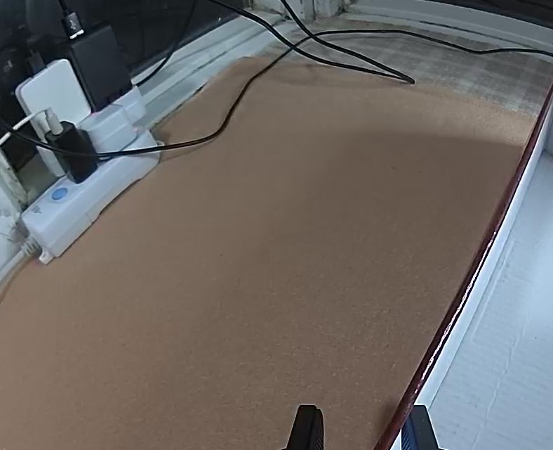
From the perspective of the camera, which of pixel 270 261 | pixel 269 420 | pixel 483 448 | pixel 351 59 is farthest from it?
pixel 351 59

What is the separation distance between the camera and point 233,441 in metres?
0.179

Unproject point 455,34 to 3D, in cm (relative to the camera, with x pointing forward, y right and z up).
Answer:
(45.1, 19.7, 23.8)

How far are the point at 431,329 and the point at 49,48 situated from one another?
336 mm

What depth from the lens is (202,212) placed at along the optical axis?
0.956 ft

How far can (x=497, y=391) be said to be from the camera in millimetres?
166

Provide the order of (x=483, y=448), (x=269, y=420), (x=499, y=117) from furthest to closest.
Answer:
(x=499, y=117)
(x=269, y=420)
(x=483, y=448)

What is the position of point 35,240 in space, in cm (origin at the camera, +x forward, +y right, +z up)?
(29.4, -18.6, -0.3)

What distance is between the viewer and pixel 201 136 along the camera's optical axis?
0.362 m

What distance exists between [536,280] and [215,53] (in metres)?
0.406

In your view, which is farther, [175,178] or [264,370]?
[175,178]

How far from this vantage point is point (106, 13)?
37.6cm

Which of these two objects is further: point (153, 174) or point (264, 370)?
point (153, 174)

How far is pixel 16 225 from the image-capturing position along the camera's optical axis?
0.300 metres

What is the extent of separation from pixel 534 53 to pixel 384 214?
0.330 m

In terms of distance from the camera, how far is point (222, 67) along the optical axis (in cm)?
45.6

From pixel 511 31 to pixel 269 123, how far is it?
1.043 ft

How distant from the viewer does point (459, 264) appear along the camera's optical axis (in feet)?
0.727

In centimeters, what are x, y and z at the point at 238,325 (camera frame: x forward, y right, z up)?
(22.3, -2.1, -5.2)

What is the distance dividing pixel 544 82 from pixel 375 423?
0.376 meters

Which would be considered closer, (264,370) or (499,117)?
(264,370)

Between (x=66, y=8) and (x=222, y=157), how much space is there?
0.597 ft

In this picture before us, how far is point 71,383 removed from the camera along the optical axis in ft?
0.716
